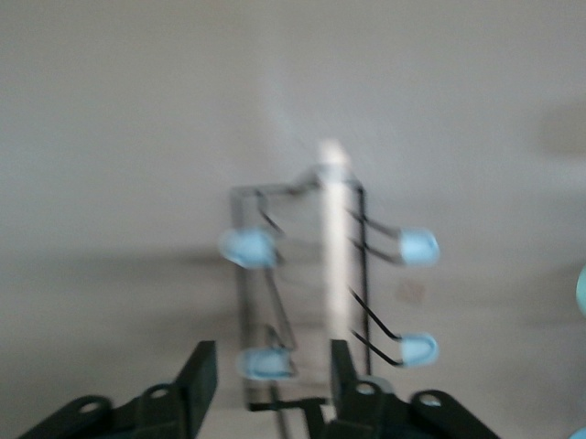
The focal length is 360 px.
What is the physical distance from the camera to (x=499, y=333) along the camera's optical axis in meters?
0.392

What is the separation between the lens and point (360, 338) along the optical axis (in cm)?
37.5

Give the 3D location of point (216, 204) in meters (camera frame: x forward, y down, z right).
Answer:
(0.358, -0.019, -0.080)

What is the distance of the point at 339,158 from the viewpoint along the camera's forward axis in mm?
364

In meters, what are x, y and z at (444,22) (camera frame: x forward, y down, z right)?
(0.369, -0.212, 0.156)

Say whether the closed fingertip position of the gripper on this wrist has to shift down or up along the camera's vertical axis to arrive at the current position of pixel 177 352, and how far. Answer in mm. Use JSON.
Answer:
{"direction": "down", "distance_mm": 70}

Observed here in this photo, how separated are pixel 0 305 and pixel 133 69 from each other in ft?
0.869

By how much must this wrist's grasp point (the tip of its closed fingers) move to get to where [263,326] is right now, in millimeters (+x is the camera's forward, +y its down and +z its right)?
(204, 44, -24)

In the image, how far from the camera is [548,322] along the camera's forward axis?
0.397 metres

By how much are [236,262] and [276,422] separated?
0.577ft

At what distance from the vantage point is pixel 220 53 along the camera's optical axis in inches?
13.81

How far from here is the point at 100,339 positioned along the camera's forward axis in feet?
1.161

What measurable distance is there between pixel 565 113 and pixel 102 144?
1.606ft

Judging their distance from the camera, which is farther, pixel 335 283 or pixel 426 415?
pixel 335 283

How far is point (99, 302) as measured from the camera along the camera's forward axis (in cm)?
35.2

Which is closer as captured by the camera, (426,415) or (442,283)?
(426,415)

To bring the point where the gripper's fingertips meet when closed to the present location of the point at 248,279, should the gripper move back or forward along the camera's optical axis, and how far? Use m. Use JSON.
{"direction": "forward", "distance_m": 0.200}

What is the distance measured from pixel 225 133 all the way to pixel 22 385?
1.055ft

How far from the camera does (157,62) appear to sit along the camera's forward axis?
34.6cm

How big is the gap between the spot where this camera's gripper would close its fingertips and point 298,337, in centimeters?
21.6

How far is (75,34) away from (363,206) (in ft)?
1.076

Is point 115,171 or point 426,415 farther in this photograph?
point 115,171

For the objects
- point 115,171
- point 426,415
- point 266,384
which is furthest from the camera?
point 266,384

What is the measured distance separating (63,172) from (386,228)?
0.329 meters

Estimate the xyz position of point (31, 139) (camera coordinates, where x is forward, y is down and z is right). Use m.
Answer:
(0.339, -0.081, -0.255)

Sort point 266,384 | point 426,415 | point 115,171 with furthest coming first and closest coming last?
point 266,384, point 115,171, point 426,415

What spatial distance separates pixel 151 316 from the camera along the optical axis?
0.357 meters
